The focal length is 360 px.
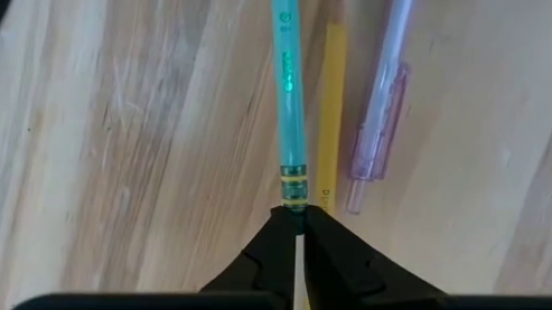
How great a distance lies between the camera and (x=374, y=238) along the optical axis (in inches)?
5.41

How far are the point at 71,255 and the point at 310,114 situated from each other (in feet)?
0.347

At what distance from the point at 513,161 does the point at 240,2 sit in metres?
0.115

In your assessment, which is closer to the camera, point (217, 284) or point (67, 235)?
point (217, 284)

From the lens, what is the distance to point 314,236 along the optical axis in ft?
0.278

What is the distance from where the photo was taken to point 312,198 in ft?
0.436

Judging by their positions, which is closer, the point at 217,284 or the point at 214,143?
the point at 217,284

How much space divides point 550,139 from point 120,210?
0.529 ft

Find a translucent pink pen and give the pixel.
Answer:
(383, 91)

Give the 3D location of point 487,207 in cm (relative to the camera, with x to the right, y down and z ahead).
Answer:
(7.9, 2.0, 13.7)

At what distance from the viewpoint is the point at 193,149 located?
0.132m

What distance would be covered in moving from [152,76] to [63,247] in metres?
0.074

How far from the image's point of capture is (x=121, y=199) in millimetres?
134

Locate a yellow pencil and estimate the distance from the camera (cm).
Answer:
[330,103], 12.8 cm

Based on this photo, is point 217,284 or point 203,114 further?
point 203,114

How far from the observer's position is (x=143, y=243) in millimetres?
136

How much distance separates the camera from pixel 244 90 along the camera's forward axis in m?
0.130

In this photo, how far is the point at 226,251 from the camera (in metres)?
0.137

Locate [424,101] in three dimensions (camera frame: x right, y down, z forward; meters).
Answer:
(0.053, -0.019, 0.131)
